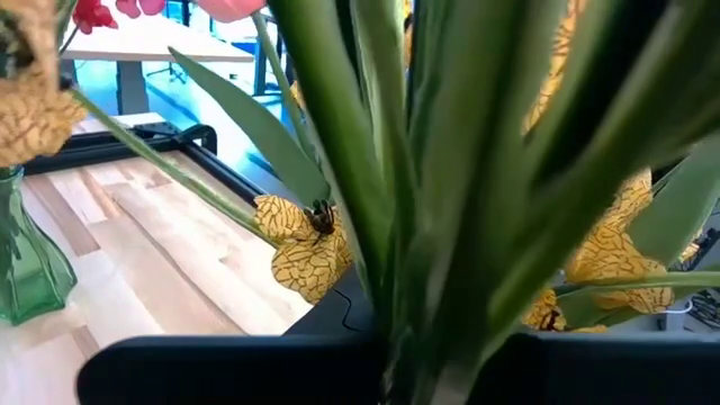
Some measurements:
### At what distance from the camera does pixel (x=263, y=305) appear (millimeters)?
368mm

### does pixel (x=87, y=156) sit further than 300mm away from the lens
yes

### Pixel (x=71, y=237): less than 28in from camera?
yes

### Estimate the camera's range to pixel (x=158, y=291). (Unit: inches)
14.1in

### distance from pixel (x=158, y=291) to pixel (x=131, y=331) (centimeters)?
4.8cm

